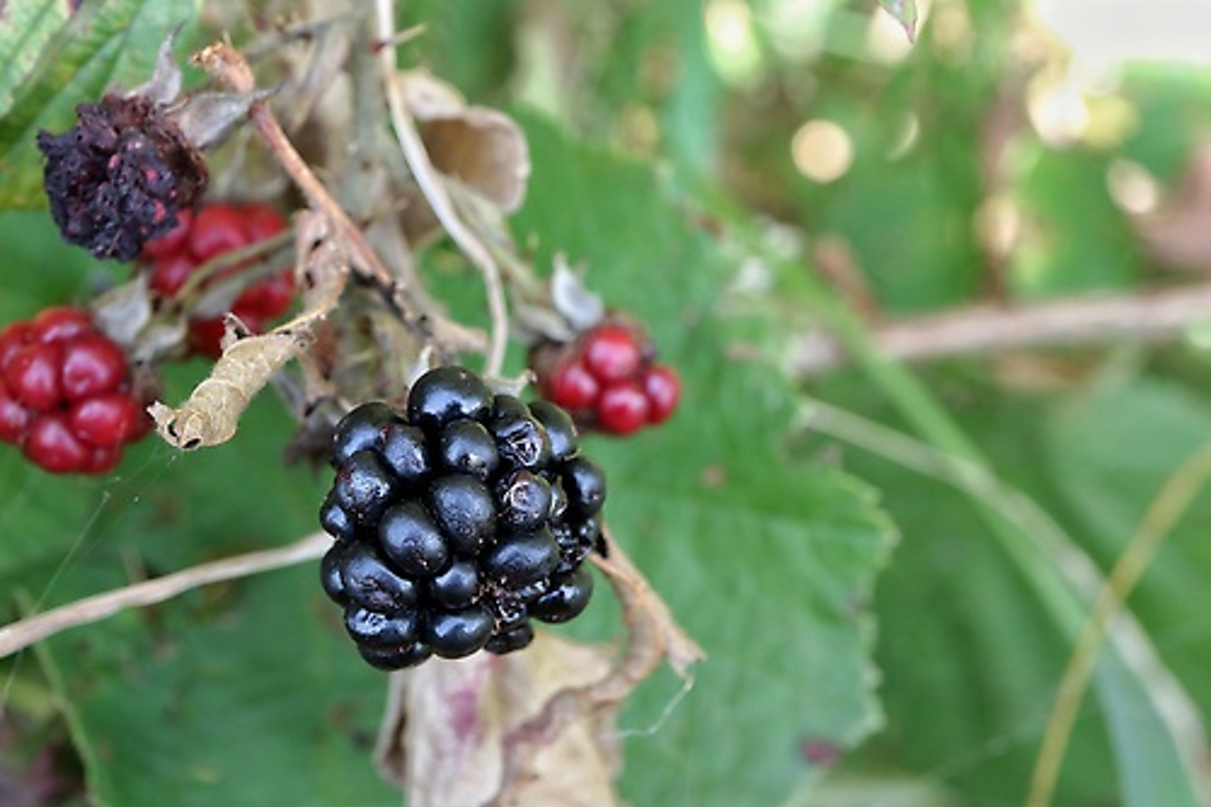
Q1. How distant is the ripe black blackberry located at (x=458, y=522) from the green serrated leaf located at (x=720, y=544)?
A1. 3.0 in

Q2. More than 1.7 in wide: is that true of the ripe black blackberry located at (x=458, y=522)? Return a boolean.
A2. false

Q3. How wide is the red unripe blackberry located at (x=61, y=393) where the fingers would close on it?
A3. 0.5 in

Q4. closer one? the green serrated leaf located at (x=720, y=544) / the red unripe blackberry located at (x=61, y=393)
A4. the red unripe blackberry

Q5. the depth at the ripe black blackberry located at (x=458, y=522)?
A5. 5.4 in

